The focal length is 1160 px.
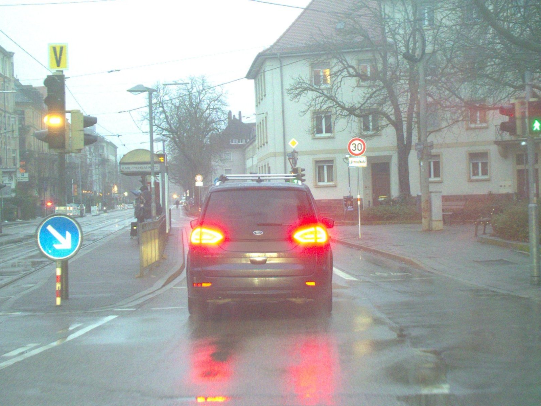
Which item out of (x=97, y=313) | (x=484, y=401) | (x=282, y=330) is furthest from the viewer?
(x=97, y=313)

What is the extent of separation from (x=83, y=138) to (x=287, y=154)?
56.2 m

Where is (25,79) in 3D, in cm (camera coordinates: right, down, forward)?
(-353, -177, 1674)

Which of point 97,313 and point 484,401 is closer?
point 484,401

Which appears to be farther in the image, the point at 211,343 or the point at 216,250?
the point at 216,250

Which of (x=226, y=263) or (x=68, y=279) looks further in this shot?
(x=68, y=279)

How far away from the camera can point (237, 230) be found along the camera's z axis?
44.6ft

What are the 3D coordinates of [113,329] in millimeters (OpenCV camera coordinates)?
(-2176, 1740, 16099)

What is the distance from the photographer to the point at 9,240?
1599 cm

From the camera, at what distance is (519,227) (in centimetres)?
2798

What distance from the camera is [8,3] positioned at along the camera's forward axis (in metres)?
16.7

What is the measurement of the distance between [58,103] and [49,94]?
43cm

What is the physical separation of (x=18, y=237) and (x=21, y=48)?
9.02 ft

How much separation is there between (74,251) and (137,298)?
1.09m

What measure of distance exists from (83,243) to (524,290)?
271 inches

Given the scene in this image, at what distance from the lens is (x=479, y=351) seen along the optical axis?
1089cm

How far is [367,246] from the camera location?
106ft

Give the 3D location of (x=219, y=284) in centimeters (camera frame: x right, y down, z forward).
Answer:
(-59, 94, 1344)

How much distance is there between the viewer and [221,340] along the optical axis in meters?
13.6

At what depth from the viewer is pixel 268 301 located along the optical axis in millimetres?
13869

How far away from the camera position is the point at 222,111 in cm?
1670

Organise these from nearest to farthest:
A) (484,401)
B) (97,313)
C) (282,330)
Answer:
(484,401) < (282,330) < (97,313)

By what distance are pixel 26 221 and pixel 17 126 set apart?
1306 millimetres
